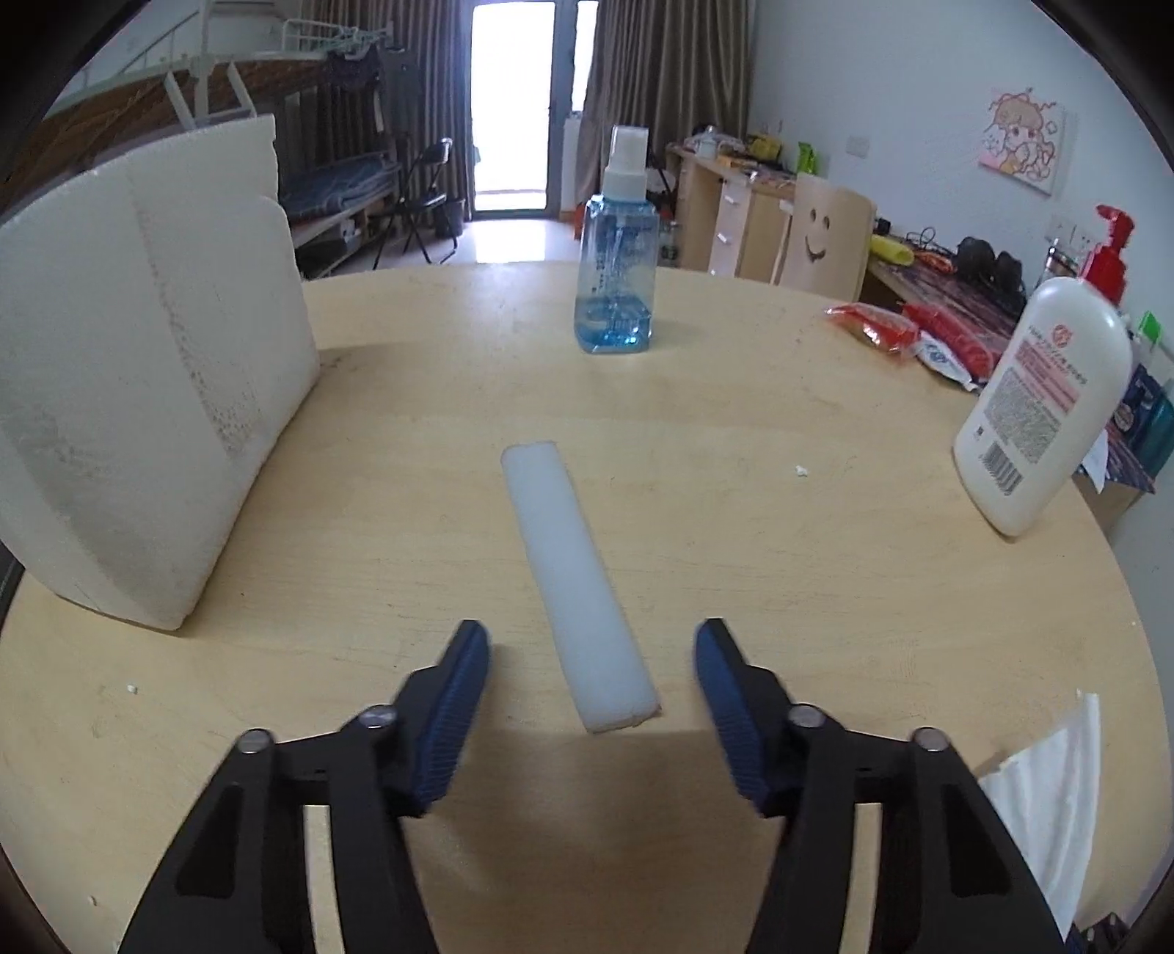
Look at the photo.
### Is the blue spray bottle farther from the camera than the curved white foam strip @ (605, 671), or is it the other way around?
the blue spray bottle

### How much jaw opening does the curved white foam strip @ (605, 671) require? A rough figure will do.
approx. 2 cm

